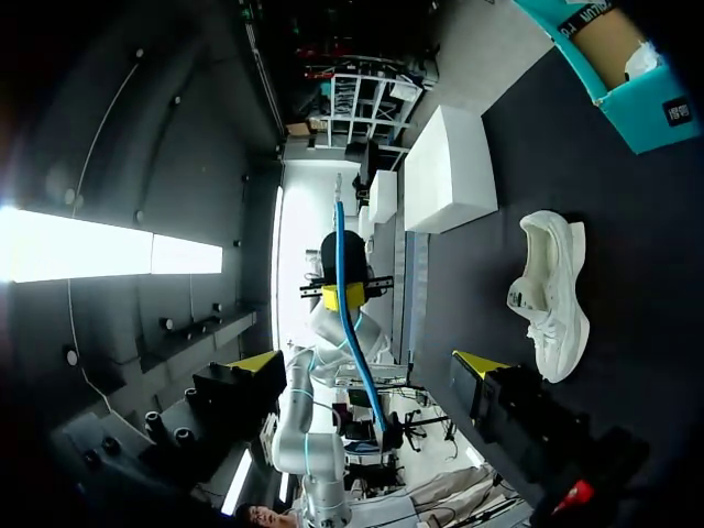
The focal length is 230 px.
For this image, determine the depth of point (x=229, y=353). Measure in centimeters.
That's 395.9 cm.
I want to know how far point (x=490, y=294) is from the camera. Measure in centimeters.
Its depth is about 54.8 cm.
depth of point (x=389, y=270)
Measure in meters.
About 1.697 m.
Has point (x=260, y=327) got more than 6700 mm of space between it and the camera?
nope
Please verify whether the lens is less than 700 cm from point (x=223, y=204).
yep
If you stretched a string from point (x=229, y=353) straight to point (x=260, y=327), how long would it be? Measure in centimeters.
It comes to 99.0 cm.
